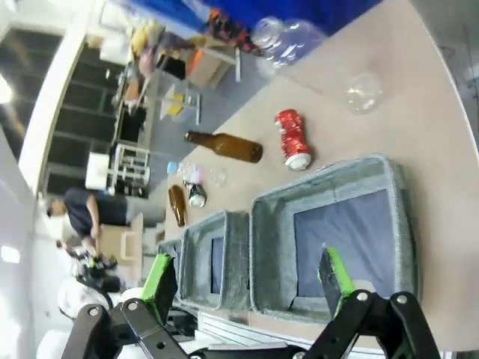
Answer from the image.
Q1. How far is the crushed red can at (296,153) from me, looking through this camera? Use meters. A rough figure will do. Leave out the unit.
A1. 0.49

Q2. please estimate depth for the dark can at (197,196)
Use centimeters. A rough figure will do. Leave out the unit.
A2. 89

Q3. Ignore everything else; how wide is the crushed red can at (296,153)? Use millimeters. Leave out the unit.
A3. 45

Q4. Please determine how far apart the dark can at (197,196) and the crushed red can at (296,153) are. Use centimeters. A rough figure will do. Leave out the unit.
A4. 48

